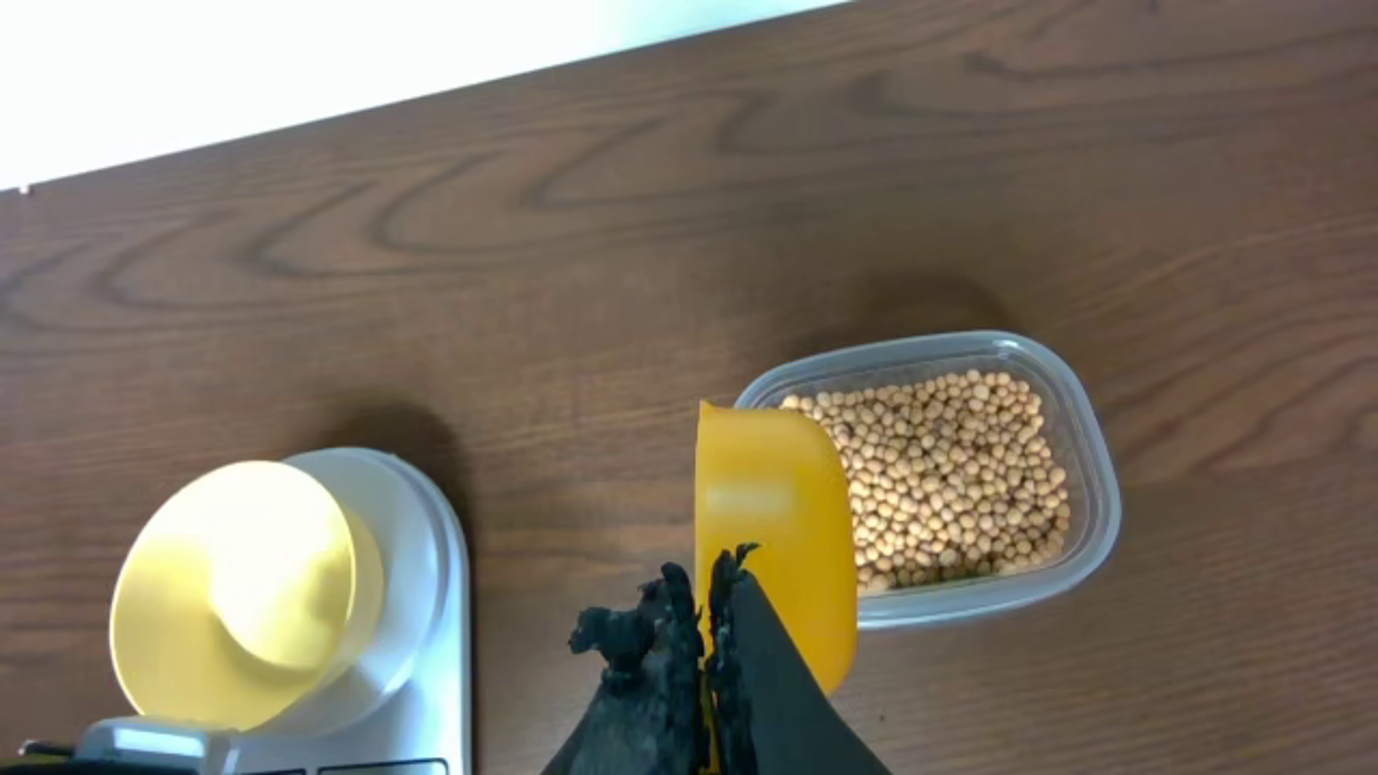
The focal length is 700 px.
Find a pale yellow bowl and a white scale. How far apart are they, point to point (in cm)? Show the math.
Pale yellow bowl: pixel (246, 606), depth ≈ 35.2 cm
White scale: pixel (380, 724), depth ≈ 34.3 cm
Offset in the image plane ≈ 9.1 cm
Depth offset = 35.2 - 34.3 = 0.9 cm
Straight-line distance = sqrt(offset in the image plane^2 + depth offset^2) = sqrt(9.1^2 + 0.9^2) = 9.1 cm
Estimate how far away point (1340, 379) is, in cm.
35.6
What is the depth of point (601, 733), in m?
0.062
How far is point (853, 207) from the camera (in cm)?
42.6
